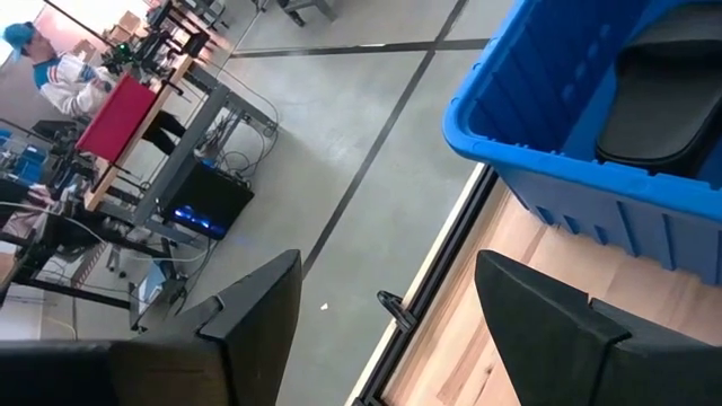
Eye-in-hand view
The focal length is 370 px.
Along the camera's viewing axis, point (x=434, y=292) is 0.518 m out.
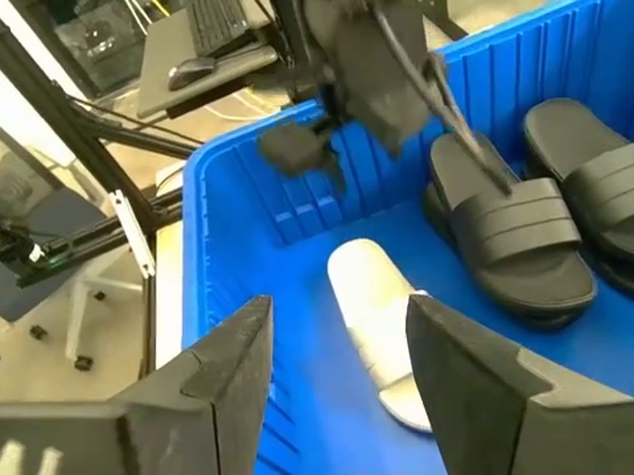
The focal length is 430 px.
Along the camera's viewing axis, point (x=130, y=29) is 3.399 m out.
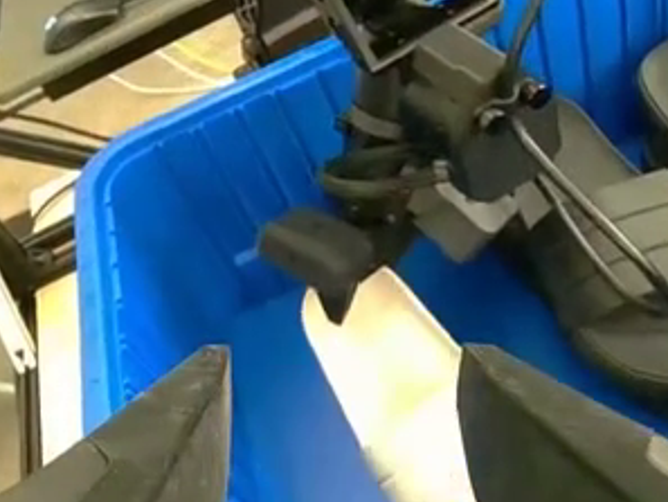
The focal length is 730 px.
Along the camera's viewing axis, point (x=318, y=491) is 0.515 m out.
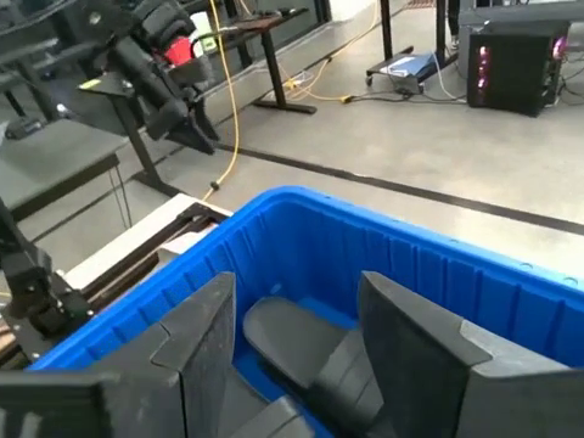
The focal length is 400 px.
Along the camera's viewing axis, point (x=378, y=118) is 3.190 m out.
